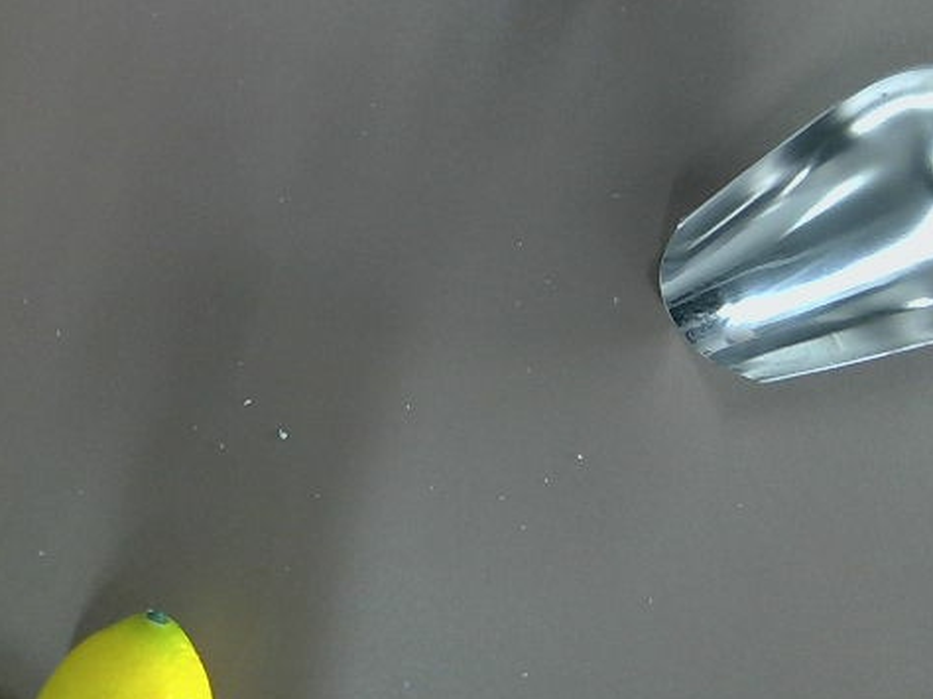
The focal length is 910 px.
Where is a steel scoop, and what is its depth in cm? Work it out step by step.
Pixel: (849, 253)
Edges: (814, 120), (873, 357)
Apparent span = √((873 − 814)² + (357 − 120)²) = 244 px
True span ≈ 9.3 cm
Distance from the camera = focal length × true span / apparent span = 910 × 9.3 / 244 = 34.7 cm
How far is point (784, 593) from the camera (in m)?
0.35
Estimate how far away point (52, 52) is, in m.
0.38
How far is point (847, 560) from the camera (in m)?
0.35
